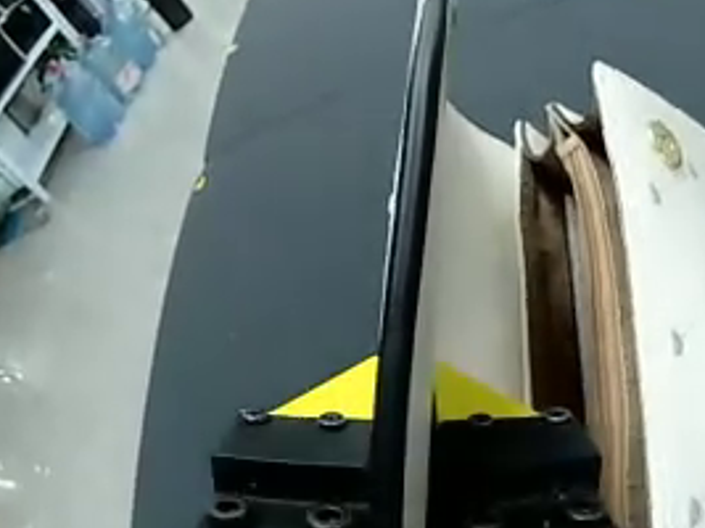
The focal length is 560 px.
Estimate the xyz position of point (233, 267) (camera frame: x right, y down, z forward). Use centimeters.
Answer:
(-10.3, 0.5, 47.8)

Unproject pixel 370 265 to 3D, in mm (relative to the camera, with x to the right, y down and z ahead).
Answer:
(13, 1, 400)

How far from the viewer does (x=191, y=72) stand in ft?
10.094

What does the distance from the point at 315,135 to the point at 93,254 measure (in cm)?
232.2

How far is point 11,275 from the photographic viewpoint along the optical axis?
9.577 feet

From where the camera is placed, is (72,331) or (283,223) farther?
(72,331)

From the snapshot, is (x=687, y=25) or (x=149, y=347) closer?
(x=687, y=25)

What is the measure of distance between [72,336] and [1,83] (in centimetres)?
204.9

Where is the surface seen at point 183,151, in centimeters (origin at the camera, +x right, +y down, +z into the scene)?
(-81.6, -51.3, 255.8)

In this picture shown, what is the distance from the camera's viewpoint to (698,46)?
336mm

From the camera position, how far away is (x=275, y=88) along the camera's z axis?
614 millimetres

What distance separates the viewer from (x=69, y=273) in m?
2.535

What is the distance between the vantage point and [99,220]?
8.692ft

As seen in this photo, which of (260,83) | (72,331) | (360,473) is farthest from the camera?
(72,331)

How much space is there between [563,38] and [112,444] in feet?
6.161

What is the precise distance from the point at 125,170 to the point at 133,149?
0.558 feet

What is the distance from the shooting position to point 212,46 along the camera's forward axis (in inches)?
123.23

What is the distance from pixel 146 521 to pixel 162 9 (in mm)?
3963

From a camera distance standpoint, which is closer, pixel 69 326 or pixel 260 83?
pixel 260 83

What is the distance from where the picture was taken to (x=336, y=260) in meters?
0.420

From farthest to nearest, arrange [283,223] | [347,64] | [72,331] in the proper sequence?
1. [72,331]
2. [347,64]
3. [283,223]

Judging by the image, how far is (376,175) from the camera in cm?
44.7

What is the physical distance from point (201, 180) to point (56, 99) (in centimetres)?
298.7
